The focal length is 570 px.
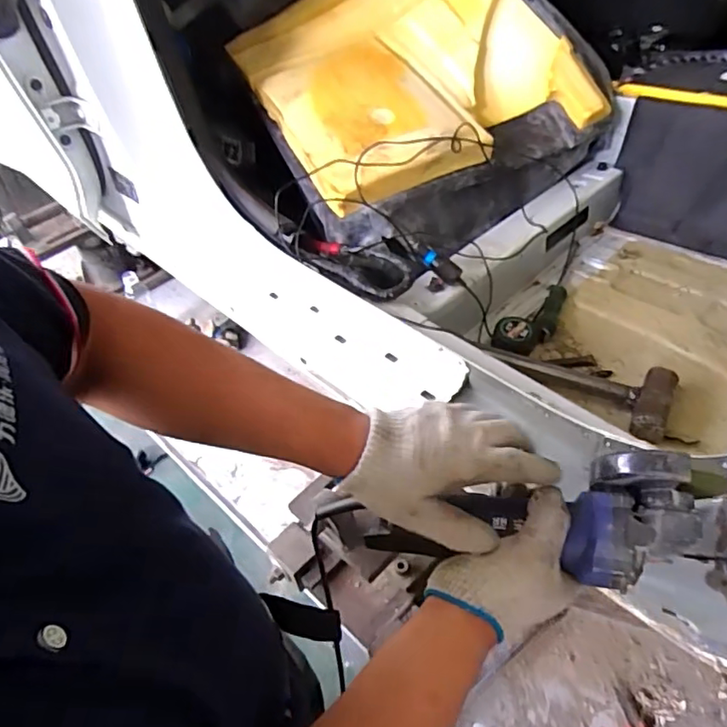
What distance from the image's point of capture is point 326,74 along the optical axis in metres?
0.990

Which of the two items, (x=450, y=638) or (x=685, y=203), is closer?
(x=450, y=638)

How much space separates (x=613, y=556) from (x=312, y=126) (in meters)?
0.777

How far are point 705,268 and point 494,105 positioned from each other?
0.449 meters

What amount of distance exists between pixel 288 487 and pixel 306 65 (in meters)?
0.781

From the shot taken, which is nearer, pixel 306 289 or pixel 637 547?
pixel 637 547

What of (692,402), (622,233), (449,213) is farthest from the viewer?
(622,233)

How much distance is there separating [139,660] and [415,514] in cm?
22.0

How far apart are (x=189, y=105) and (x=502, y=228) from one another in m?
0.534

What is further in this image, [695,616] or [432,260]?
[432,260]

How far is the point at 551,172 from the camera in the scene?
3.348 ft

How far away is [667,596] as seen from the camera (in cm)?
51.3

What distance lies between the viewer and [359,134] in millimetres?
881

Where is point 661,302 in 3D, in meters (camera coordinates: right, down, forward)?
(0.472, -0.095, 0.894)

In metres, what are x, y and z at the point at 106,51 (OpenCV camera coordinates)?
(-0.370, -0.450, 0.858)

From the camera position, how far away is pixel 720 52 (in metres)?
1.030

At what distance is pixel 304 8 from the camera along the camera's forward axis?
41.68 inches

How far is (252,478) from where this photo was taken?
1.161 meters

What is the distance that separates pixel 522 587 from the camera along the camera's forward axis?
409 millimetres

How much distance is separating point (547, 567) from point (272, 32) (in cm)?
101.7

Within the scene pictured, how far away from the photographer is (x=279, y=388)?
1.526 feet

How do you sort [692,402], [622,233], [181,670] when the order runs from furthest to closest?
[622,233] > [692,402] > [181,670]

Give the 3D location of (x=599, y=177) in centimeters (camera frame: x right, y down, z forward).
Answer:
(43.1, -33.7, 104.1)
